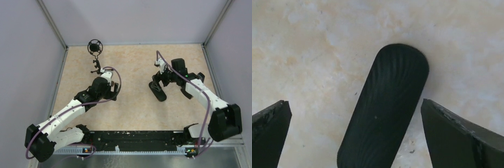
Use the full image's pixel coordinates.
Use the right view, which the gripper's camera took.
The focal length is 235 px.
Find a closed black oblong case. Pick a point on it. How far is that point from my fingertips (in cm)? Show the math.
Where the fingertips would meet: pixel (355, 104), depth ≈ 14.9 cm
Closed black oblong case: pixel (382, 115), depth ≈ 24.7 cm
Ahead = object depth − fingertip depth = 24.7 − 14.9 = 9.8 cm
Right of the fingertips ≈ 2.6 cm
Down from the fingertips ≈ 2.5 cm
Distance = √(ahead² + right² + down²) = √(9.8² + 2.6² + 2.5²) = 10.4 cm
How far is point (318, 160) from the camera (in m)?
0.285
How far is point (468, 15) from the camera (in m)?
0.271
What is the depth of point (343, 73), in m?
0.285
